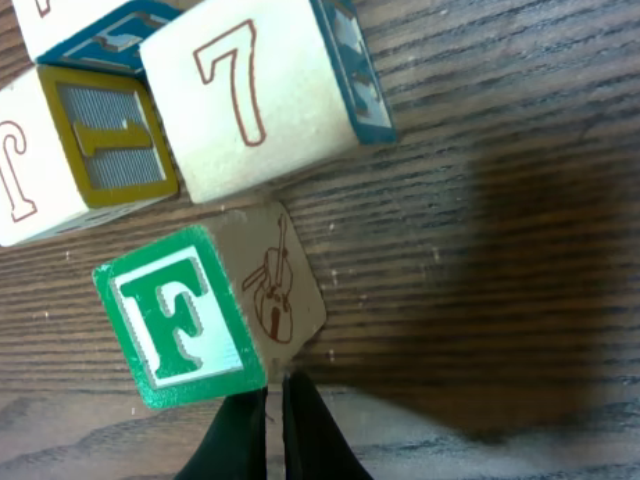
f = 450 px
Q1. Would the letter block at (211, 294) be on the right or left hand side of a person facing the camera head-on?
1) left
2) right
A1. 2) right

Q2. To keep a tool well away from the letter block at (211, 294), on which side of the cream cube at (63, 147) should it wait, right or left in the image?
1) right
2) left
A2. 2) left

Q3. Cropping away the upper part of the picture bit by bit, which of the cream cube at (63, 147) or the letter block at (211, 294) is the last to remain?
1) the cream cube
2) the letter block
A3. 2) the letter block

